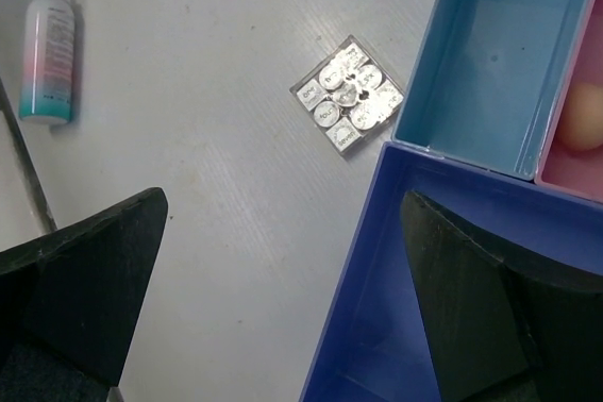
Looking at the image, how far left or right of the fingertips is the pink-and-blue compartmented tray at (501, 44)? right by 14.4 centimetres
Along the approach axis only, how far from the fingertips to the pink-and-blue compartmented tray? 15.5 centimetres
